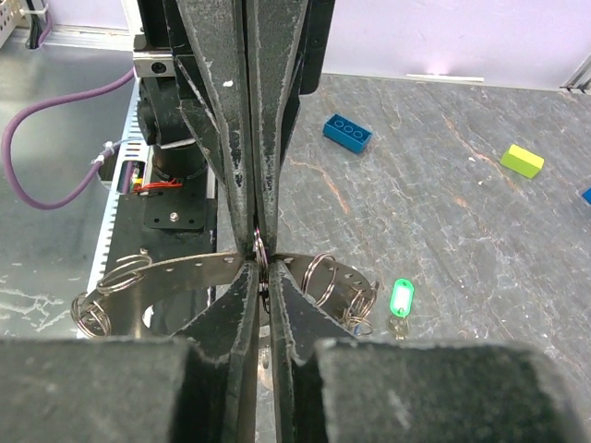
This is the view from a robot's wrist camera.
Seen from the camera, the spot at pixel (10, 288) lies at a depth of 38 cm.
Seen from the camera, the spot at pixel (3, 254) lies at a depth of 40 cm.
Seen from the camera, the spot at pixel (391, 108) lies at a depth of 66 cm.
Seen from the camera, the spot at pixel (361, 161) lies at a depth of 58 cm.
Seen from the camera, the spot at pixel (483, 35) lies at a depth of 75 cm.
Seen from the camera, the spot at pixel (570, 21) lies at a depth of 74 cm.
